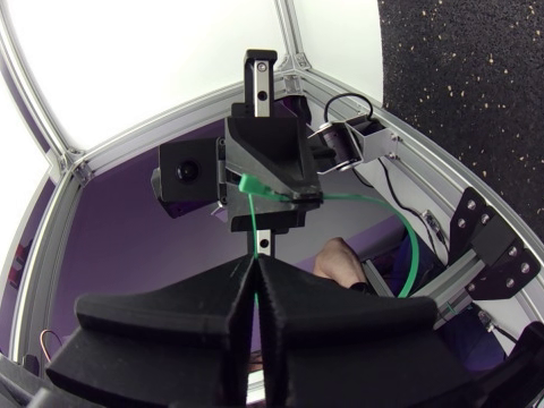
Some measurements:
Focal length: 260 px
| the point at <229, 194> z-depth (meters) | 0.15 |
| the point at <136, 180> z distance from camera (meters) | 2.45 |
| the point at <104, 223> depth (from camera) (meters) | 2.09 |
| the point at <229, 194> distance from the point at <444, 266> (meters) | 0.47 |
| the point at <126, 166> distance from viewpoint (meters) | 2.71 |
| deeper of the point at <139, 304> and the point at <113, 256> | point at <113, 256> |
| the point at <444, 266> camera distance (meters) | 0.41 |
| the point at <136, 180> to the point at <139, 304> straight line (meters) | 2.79 |
